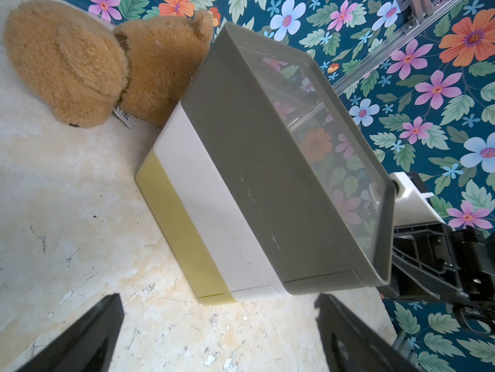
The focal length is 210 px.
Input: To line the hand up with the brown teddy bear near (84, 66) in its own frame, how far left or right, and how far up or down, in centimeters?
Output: left: 13.6 centimeters and up: 9.6 centimeters
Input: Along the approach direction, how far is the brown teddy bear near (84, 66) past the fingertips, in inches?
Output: 6.7 inches
